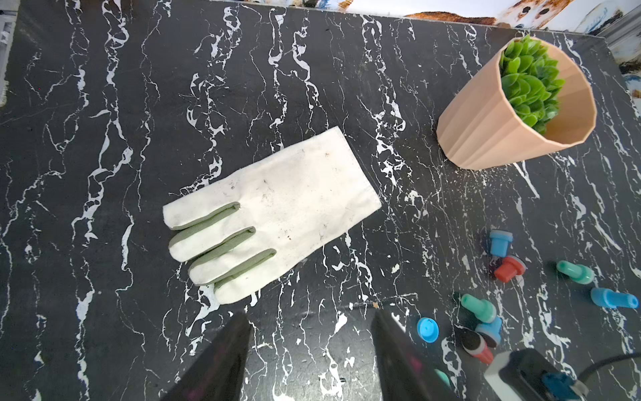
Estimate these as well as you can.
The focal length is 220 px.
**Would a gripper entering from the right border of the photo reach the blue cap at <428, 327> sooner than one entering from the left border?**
yes

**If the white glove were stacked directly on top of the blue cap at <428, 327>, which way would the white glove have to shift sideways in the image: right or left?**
right

